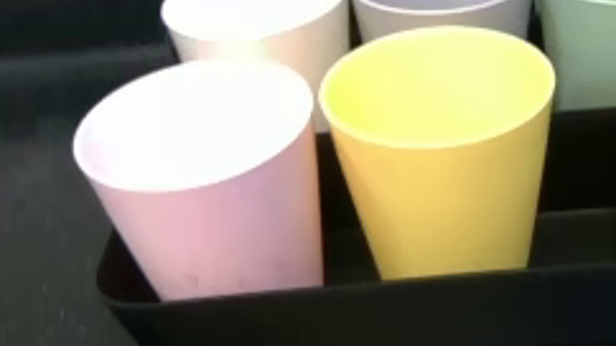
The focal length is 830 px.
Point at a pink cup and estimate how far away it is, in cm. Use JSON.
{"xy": [151, 136], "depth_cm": 26.9}
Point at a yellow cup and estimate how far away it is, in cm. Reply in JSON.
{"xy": [434, 97], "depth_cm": 29.3}
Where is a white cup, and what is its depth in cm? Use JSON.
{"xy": [258, 8], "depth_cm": 34.5}
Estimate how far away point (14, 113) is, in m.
0.443
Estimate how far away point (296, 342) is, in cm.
27.4
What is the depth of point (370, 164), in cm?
24.8
